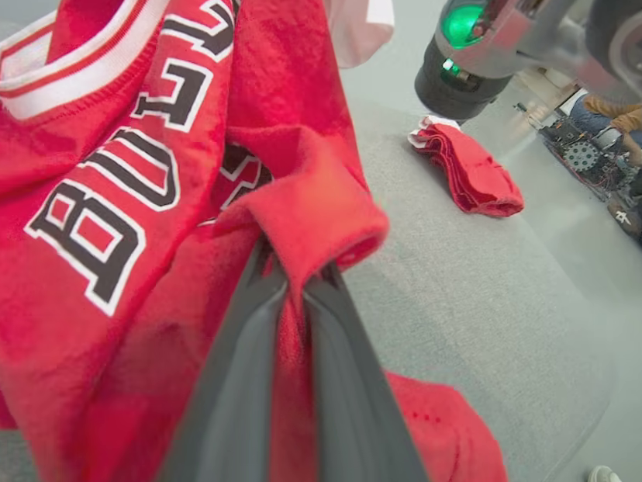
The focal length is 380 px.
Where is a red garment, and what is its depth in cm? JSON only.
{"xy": [484, 190], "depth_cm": 43.9}
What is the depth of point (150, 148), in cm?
14.2
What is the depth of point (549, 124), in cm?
256.0
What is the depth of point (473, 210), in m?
0.451
